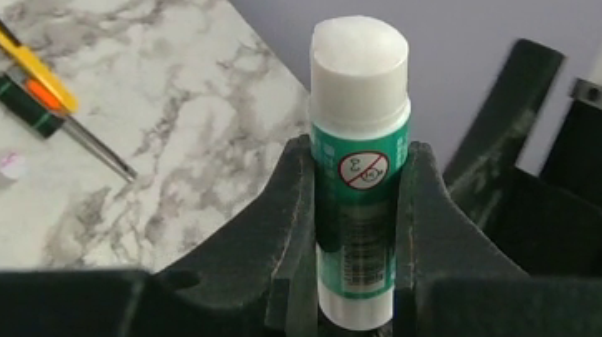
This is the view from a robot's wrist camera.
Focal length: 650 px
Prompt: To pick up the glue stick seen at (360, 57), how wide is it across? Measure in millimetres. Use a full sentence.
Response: Side to side, the width of the glue stick seen at (360, 57) is about 16 mm.

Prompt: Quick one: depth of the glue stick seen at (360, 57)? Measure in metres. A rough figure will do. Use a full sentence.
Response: In this image, the depth of the glue stick seen at (360, 57) is roughly 0.11 m.

